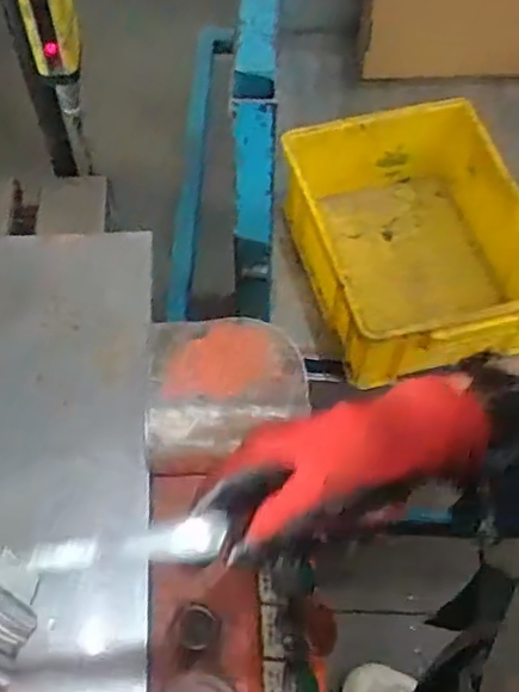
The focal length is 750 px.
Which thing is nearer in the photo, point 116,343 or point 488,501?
point 488,501

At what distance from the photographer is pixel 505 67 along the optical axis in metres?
1.231

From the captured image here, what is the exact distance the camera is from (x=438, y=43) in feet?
3.899

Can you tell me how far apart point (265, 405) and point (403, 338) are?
0.284 m

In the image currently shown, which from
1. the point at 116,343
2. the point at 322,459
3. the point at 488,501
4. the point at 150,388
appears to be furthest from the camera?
the point at 116,343

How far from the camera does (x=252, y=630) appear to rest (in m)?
0.534

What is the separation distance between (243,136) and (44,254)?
0.706 feet

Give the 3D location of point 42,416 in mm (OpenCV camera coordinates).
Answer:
(-177, 58, 601)

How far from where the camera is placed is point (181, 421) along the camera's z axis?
58.4 centimetres

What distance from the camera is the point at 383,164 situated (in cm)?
106.7

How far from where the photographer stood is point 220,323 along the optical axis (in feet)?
2.020

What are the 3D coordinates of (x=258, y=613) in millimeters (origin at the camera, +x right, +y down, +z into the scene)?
(-1, 197, 541)

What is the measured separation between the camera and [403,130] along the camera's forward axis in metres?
1.031

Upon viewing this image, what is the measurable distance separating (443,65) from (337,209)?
1.168ft

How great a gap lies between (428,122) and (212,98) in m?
0.505

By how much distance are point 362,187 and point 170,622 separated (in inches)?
29.04

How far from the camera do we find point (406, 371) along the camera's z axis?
0.900 metres

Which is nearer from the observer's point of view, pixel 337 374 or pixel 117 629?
pixel 117 629

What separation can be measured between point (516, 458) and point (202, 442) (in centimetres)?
25.5

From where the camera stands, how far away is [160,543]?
14.64 inches

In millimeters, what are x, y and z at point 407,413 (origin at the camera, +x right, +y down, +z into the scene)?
(75, 35, 381)

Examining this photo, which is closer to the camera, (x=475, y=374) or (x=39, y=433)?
(x=475, y=374)

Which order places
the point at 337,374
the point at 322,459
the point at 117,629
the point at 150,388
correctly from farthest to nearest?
the point at 337,374, the point at 150,388, the point at 117,629, the point at 322,459
